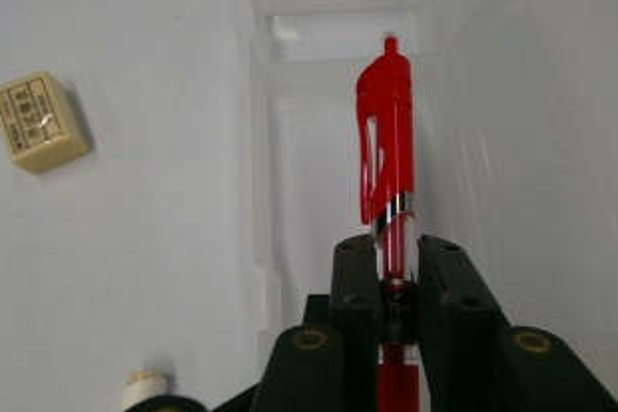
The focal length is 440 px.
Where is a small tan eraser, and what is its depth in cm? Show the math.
Position in the image: (36, 122)
Opposite edges: (19, 80), (56, 166)
Size in pixels = sqrt((56 - 19)^2 + (166 - 80)^2) = 94 px
True size ≈ 3.5 cm
Distance from the camera = focal length * true size / size in pixels = 440 * 3.5 / 94 = 16.4 cm
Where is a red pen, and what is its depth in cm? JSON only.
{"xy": [383, 86], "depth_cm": 9.7}
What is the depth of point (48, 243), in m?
0.159
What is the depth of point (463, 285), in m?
0.076
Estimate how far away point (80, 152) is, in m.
0.166
